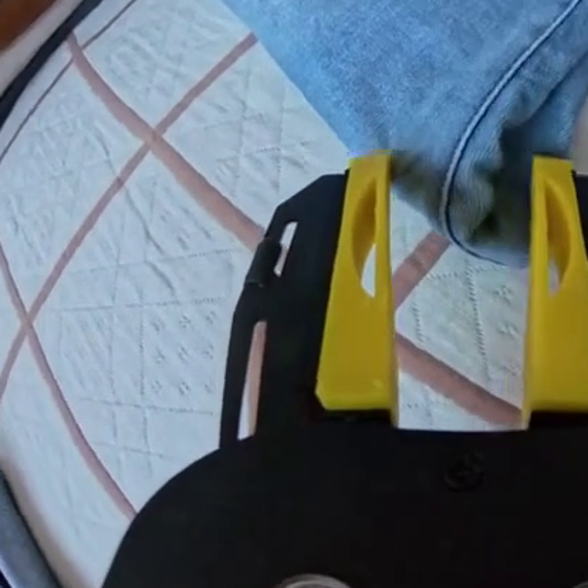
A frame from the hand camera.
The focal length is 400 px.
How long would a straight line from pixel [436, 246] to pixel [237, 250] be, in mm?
136
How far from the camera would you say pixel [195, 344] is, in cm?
29.0
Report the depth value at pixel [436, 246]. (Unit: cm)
22.9
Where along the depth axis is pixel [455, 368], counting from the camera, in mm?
222
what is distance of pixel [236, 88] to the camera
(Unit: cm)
31.3
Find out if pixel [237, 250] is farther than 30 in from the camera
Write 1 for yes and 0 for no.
0
